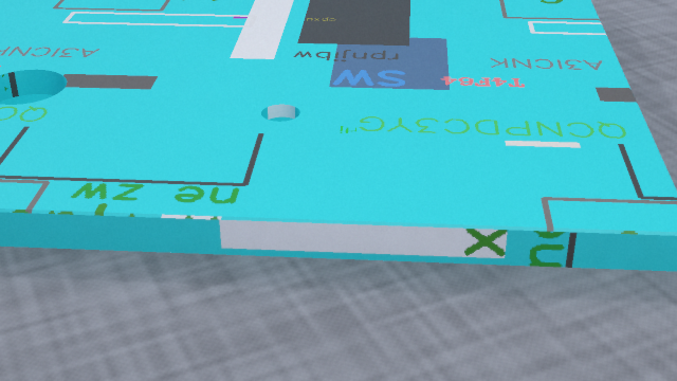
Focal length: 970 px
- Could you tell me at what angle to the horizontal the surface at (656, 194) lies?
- about 0°
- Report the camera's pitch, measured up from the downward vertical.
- about 60°
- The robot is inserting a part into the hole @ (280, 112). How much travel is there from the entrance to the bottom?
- about 0.3 centimeters
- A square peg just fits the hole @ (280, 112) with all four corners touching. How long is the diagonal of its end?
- about 0.9 centimeters
